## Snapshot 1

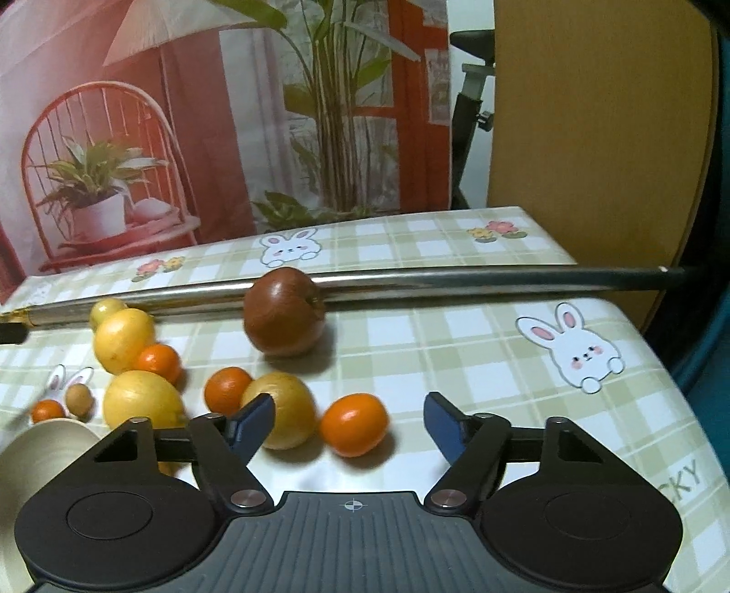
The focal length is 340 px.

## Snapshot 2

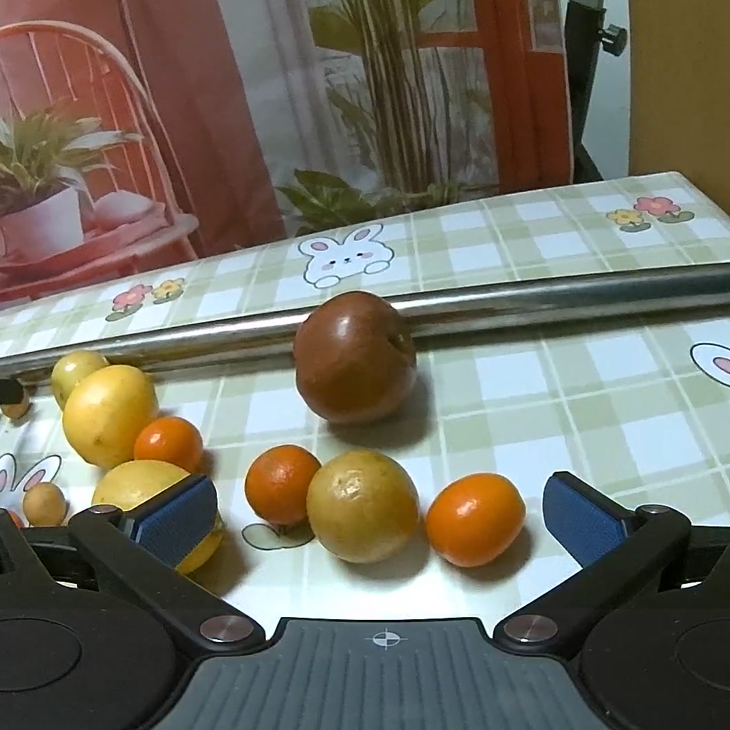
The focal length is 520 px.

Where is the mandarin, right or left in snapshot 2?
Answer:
right
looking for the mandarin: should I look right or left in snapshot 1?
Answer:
left
